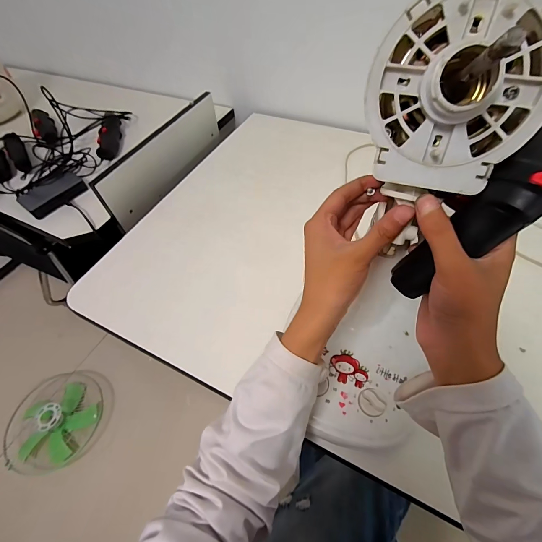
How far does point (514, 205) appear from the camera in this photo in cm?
17.6

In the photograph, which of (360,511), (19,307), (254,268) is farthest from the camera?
(19,307)

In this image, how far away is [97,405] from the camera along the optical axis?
1.040m

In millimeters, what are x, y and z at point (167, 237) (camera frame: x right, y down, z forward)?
(-203, -64, 581)

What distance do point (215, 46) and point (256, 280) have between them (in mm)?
1240

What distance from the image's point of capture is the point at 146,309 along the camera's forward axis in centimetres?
52.9

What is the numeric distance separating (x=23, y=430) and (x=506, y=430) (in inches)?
56.09

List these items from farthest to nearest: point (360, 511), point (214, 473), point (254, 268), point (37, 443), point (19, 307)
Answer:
point (19, 307)
point (37, 443)
point (254, 268)
point (360, 511)
point (214, 473)

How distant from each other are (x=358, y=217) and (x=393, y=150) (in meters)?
0.096

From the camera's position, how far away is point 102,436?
1.084m

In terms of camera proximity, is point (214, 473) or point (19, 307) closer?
point (214, 473)

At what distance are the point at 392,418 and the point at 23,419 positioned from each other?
4.244 ft

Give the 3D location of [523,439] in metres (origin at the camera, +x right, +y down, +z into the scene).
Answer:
(0.164, 0.109, 0.189)

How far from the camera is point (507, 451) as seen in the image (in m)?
0.192

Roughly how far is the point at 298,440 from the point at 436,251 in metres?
0.220

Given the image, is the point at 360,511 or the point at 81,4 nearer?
the point at 360,511

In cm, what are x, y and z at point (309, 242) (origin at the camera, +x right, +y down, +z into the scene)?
(3.3, -2.4, 25.5)

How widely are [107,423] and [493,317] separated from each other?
1.262 m

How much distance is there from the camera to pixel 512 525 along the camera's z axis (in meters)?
0.194

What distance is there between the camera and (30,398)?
41.78 inches

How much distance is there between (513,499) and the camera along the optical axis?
19.3 centimetres

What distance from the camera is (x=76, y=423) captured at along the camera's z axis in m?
1.007

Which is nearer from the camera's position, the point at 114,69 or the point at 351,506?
the point at 351,506
